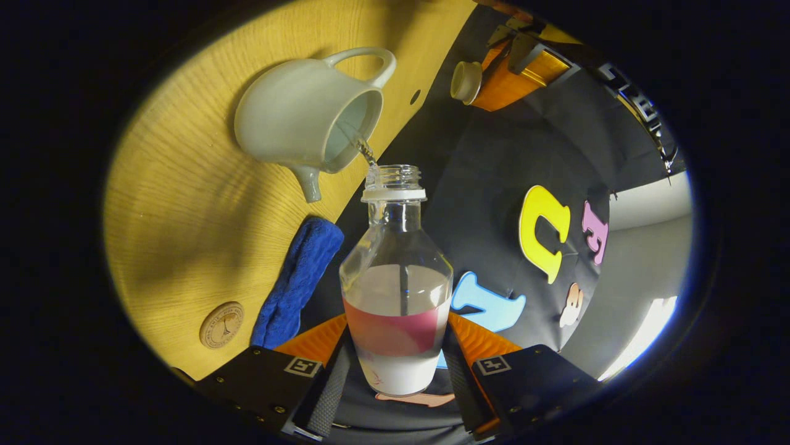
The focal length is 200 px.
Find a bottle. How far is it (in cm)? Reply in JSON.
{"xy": [396, 269], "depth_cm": 8.7}
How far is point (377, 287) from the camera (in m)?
0.09
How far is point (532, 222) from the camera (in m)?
0.49
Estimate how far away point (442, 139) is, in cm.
48.2
